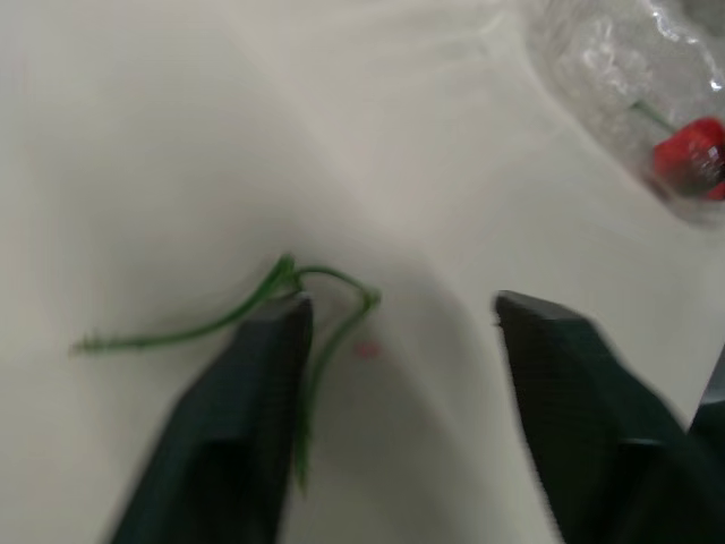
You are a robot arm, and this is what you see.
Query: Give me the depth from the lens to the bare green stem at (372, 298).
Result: Approximately 12.1 cm
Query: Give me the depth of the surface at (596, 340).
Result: Approximately 7.3 cm
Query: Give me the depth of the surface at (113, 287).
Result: Approximately 9.6 cm
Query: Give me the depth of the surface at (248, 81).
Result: Approximately 13.1 cm
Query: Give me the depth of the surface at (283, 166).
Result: Approximately 12.3 cm
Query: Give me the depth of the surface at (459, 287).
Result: Approximately 13.1 cm
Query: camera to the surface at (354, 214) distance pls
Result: Approximately 12.6 cm
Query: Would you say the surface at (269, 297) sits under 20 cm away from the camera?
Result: Yes
